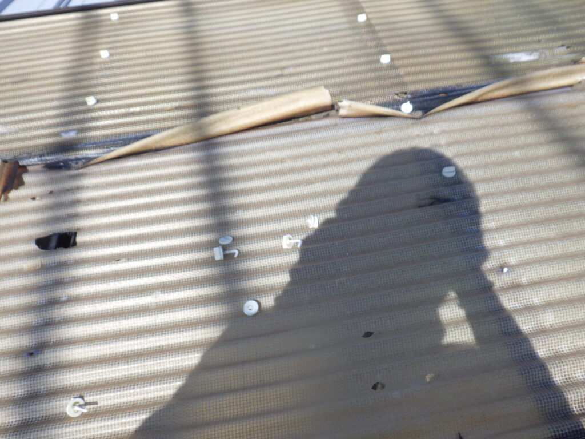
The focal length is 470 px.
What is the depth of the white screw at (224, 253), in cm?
66.1
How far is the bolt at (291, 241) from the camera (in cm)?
66.3
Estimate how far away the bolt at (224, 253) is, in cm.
66.1
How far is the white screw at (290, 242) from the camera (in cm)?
66.3
